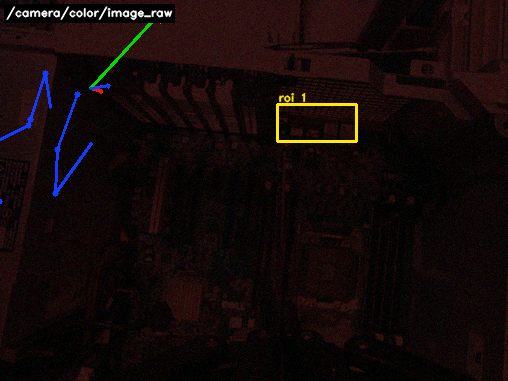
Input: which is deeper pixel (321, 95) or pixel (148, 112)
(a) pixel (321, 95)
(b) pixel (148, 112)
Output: (b) pixel (148, 112)
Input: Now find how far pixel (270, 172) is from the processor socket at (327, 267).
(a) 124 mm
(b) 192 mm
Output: (a) 124 mm
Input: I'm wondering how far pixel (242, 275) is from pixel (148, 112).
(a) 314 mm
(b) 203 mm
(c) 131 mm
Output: (b) 203 mm
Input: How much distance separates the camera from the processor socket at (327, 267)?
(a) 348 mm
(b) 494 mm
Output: (a) 348 mm
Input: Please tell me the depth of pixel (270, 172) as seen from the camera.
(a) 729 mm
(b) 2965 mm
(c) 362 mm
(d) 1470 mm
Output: (c) 362 mm
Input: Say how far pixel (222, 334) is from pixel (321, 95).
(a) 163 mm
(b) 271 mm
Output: (b) 271 mm
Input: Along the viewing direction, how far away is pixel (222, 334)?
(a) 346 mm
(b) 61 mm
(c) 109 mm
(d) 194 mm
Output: (a) 346 mm
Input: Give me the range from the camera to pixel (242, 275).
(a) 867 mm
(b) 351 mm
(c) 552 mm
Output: (b) 351 mm
